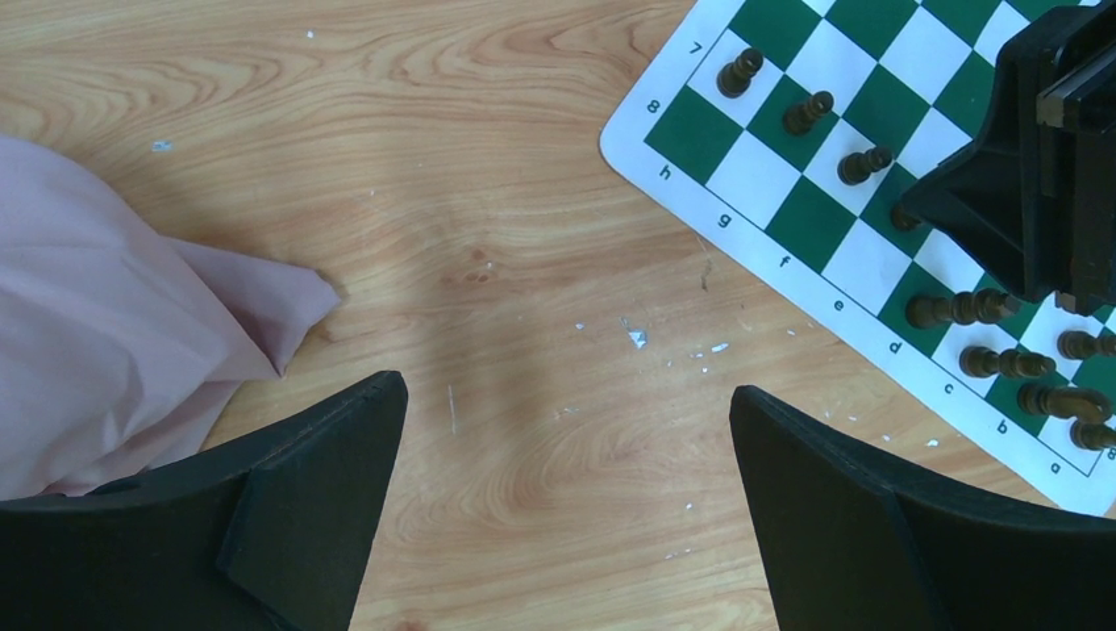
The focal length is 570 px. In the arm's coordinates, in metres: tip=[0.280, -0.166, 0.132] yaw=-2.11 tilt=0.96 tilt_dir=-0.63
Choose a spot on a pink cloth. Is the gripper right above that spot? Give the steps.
Pink cloth: pixel (120, 342)
Spot straight below the gripper: (537, 380)
Gap right in the image: about -0.130 m
Gap up in the image: about 0.012 m
Image right, in the arm's axes = (cos(yaw), sin(yaw)) = (cos(-2.11), sin(-2.11)) = (-0.513, -0.858)
Image up, in the arm's axes = (-sin(yaw), cos(yaw)) = (0.858, -0.513)
Move = gap right * image right + gap up * image up = -0.130 * (-0.513, -0.858) + 0.012 * (0.858, -0.513) = (0.077, 0.105) m
New position = tip + move = (0.280, -0.166) + (0.077, 0.105) = (0.357, -0.061) m
Distance to move = sqrt(0.077^2 + 0.105^2) = 0.130 m
Lined up (within 0.02 m)? 0.130 >= 0.02, so no
